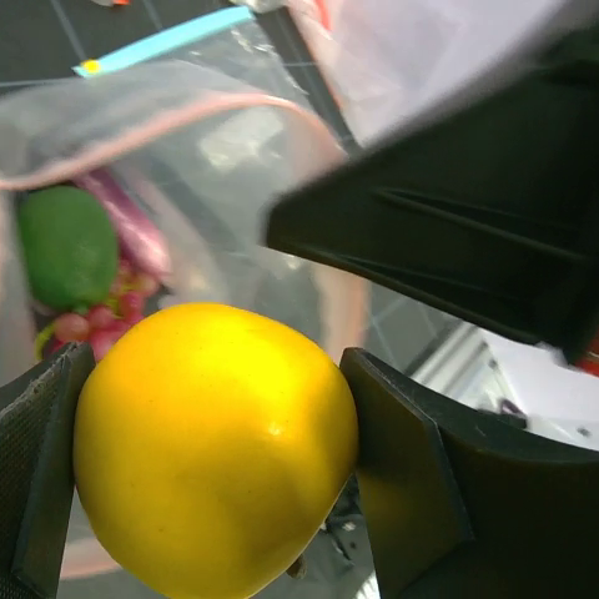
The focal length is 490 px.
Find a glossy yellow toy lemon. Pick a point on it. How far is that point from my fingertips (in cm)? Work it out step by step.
Where the fingertips would meet: at (218, 362), depth ≈ 14.9 cm
Glossy yellow toy lemon: at (216, 487), depth ≈ 10.4 cm
Ahead = object depth - fingertip depth = 10.4 - 14.9 = -4.5 cm
Right of the fingertips ≈ 0.1 cm
Down from the fingertips ≈ 2.1 cm
Straight-line distance = √(ahead² + right² + down²) = √((-4.5)² + 0.1² + 2.1²) = 5.0 cm
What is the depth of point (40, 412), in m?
0.105
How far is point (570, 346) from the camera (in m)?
0.113
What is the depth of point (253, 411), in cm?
10.9
